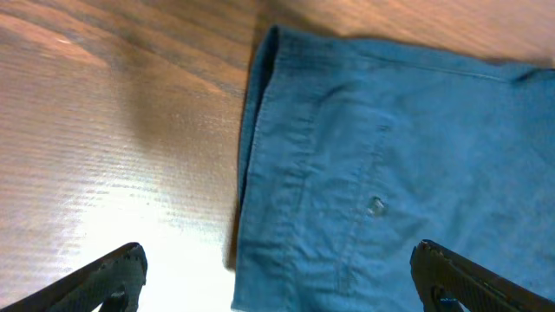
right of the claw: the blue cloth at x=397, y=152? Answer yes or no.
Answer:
yes
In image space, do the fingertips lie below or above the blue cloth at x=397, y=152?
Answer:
below
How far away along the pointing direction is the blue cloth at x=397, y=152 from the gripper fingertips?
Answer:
about 175 mm
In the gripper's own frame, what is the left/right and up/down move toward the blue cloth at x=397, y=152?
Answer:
114 mm to the right, 43 mm down
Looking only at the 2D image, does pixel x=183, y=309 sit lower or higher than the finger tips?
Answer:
lower
